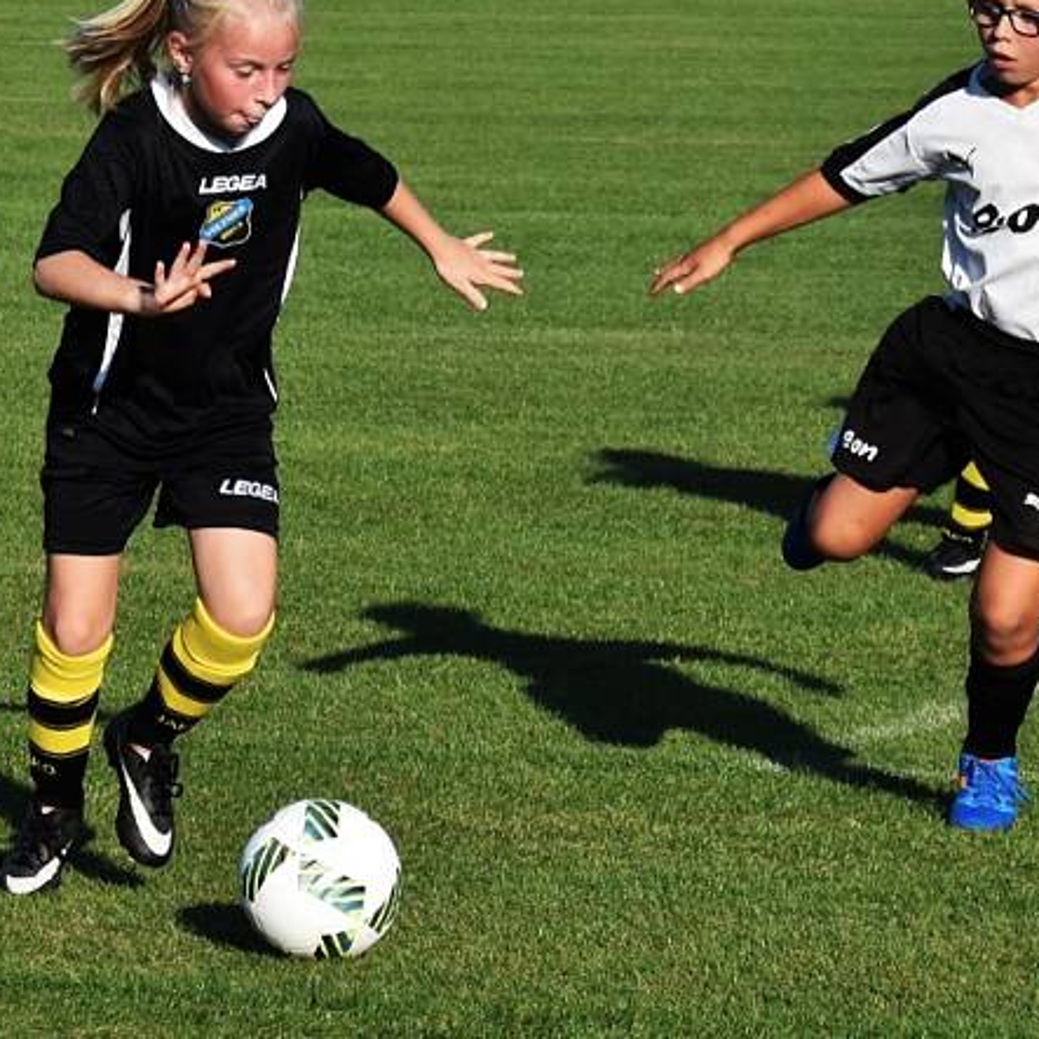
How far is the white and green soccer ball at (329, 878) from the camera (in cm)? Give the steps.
Endpoints: (237, 878), (400, 878)
Physical size: about 30.2 cm
Apparent size = 400 - 237 = 163 px
Focal length: about 6150 px
Distance from the camera = focal length * physical size / apparent size = 6150 * 30.2 / 163 = 1139.4 cm
